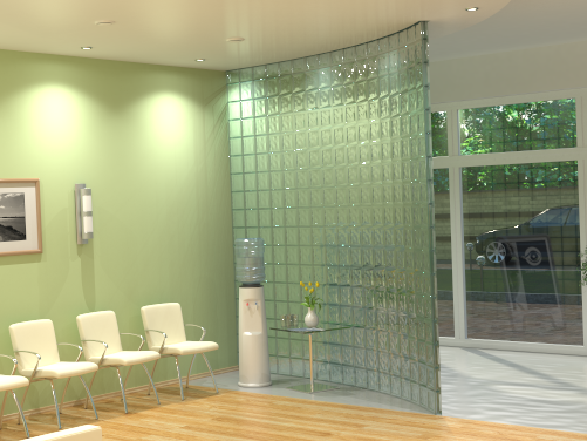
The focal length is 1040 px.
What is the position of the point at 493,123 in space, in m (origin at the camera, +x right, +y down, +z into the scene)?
(2.37, -1.15, 12.53)

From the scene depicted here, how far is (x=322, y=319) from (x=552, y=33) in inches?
150

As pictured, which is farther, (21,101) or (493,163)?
(493,163)

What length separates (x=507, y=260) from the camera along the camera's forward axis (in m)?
12.5

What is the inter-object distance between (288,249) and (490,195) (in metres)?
2.90

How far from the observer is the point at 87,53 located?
9766mm

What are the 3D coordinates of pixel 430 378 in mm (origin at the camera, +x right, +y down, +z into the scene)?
(1178, 1361, 9057)

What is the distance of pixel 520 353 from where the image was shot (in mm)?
12221

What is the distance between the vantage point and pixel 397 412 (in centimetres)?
912

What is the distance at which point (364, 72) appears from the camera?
10.0 meters

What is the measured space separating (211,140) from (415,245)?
3098 millimetres

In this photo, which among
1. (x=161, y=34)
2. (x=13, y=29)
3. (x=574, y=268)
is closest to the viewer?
(x=13, y=29)

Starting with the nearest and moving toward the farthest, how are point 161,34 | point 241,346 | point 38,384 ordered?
point 161,34, point 38,384, point 241,346

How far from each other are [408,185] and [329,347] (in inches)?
85.3

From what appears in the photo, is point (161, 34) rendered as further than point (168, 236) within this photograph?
No

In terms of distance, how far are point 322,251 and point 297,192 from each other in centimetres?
71

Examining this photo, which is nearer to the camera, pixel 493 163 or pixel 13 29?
pixel 13 29

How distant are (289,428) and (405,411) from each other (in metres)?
1.17

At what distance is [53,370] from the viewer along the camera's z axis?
8812 mm

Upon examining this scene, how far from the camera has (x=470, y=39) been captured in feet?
36.5

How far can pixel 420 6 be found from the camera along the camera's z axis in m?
8.21

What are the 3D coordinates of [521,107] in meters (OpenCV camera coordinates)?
(2.65, -1.32, 12.30)

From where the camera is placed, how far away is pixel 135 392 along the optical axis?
10424 millimetres
